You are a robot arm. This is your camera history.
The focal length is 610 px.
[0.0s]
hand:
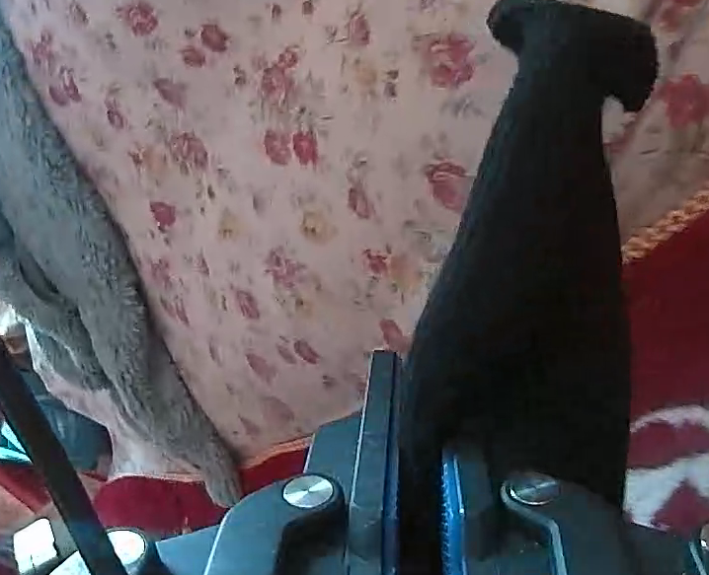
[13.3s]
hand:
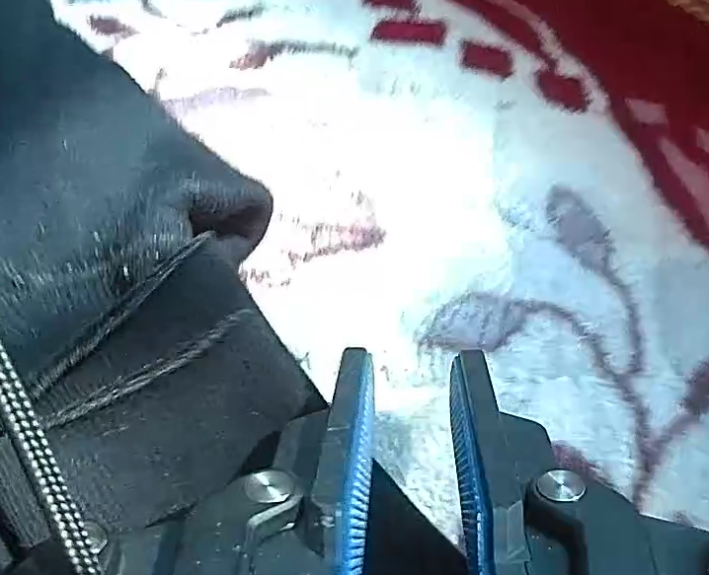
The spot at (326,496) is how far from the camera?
Maybe 80 mm.

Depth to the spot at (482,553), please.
The spot at (482,553) sits about 73 mm away.

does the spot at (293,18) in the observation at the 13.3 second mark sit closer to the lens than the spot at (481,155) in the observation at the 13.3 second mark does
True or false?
False.

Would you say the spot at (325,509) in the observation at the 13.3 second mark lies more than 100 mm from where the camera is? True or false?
False.

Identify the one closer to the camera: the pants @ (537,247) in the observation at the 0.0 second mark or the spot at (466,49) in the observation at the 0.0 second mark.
The pants @ (537,247) in the observation at the 0.0 second mark is nearer.

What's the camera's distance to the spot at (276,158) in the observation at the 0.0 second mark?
361 mm or so.

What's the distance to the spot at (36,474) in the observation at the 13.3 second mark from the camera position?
Depth: 62 mm.

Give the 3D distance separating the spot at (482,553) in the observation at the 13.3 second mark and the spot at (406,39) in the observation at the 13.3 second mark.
~194 mm

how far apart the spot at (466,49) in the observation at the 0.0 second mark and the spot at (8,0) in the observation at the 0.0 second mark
391 mm or so.

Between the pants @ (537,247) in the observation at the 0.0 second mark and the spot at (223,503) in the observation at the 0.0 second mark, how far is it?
The distance is about 600 mm.

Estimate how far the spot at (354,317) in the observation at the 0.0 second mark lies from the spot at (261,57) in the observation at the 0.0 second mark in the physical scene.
Best guess: 168 mm.

